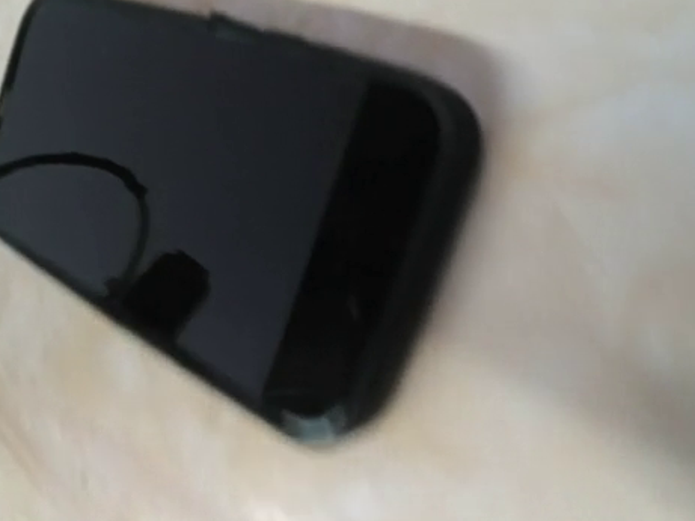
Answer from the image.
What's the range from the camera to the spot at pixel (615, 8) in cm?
About 12.6 centimeters.
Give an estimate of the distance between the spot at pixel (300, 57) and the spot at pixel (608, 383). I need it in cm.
About 8.4 centimeters.
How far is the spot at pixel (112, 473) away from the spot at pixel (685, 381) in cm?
About 14.8 centimeters.
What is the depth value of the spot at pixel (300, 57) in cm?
About 15.0 centimeters.
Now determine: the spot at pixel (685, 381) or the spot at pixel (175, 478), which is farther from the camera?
The spot at pixel (175, 478).
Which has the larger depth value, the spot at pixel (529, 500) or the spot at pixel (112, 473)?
The spot at pixel (112, 473).
